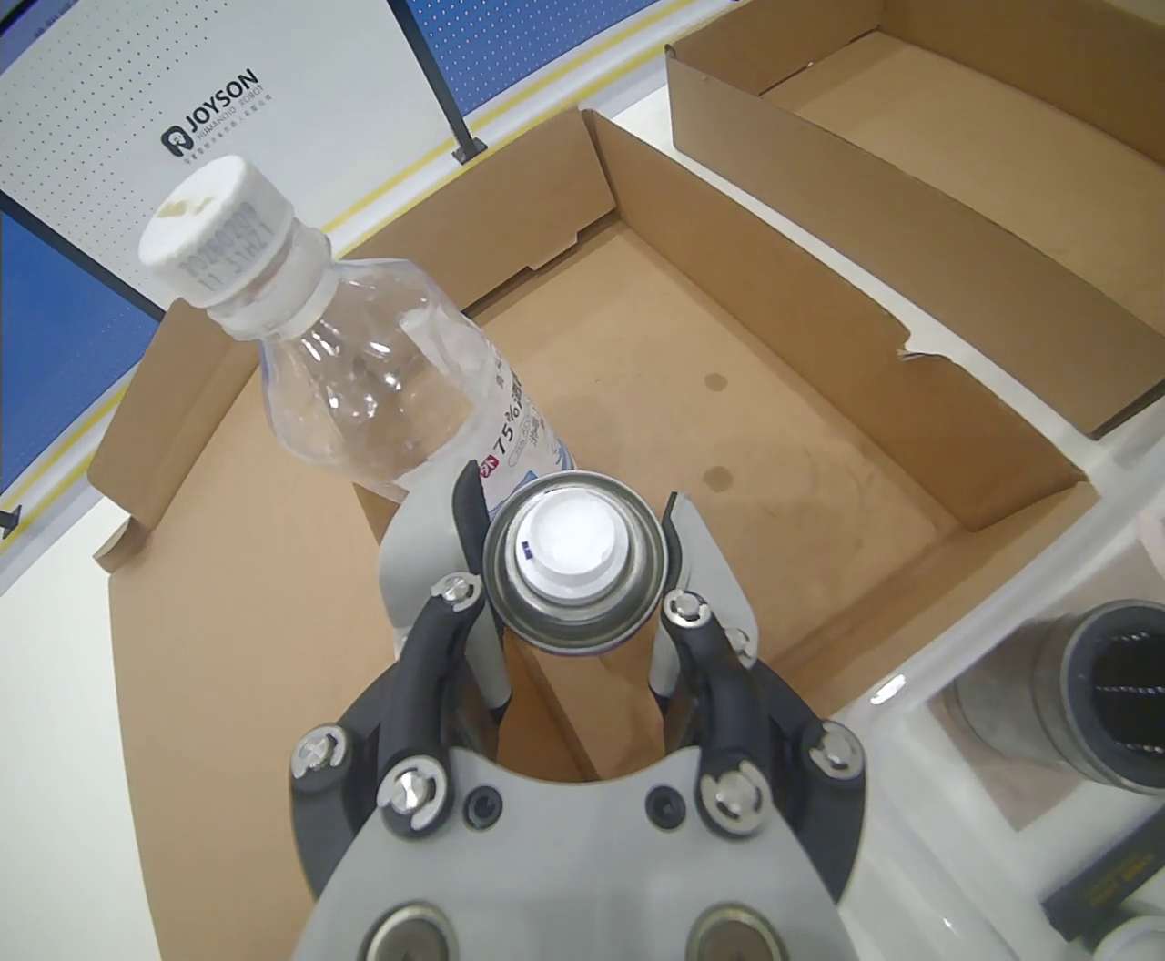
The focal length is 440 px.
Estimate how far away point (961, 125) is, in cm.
25.4
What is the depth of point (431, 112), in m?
1.725
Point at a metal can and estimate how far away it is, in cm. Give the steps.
Location: (576, 551)
Edge pixels: (483, 555), (665, 570)
Size in the image = sqrt((665 - 483)^2 + (570 - 555)^2) = 183 px
Physical size ≈ 4.6 cm
Distance = focal length * physical size / size in the image = 440 * 4.6 / 183 = 11.1 cm
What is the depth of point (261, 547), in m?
0.230
